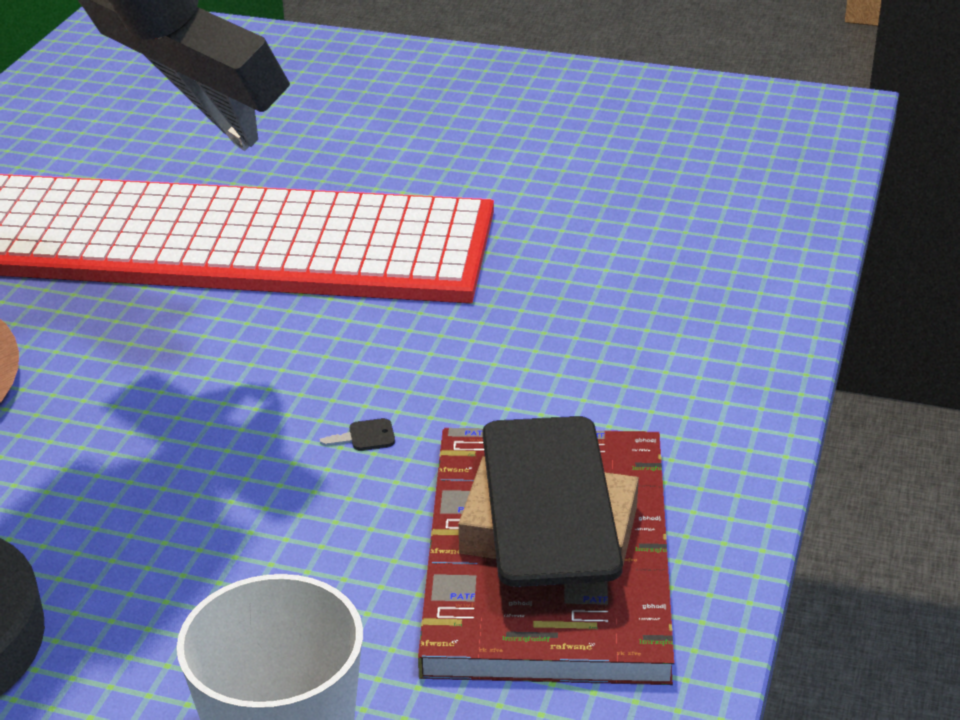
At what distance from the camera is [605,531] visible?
92.8 cm

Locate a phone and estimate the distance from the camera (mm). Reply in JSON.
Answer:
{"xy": [550, 502], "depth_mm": 949}

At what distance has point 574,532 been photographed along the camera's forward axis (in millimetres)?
928

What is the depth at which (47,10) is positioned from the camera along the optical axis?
7.865ft

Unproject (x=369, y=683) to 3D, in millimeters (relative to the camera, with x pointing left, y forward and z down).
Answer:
(60, 904, 175)

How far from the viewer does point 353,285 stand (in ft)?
3.959

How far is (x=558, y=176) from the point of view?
4.445 feet

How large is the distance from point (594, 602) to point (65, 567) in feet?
1.025

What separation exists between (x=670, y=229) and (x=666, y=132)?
159mm

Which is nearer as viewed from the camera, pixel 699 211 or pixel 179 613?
pixel 179 613

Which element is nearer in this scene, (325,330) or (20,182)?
(325,330)

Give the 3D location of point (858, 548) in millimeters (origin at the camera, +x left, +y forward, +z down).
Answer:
(-438, 1932, 218)

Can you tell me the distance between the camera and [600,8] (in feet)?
10.430

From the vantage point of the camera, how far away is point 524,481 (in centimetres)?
96.4

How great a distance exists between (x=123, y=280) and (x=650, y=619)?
515 millimetres

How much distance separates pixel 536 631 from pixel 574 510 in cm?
7.4

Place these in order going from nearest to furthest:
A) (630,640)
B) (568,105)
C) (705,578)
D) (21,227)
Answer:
(630,640)
(705,578)
(21,227)
(568,105)

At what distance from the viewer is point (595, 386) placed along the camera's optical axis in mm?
1121
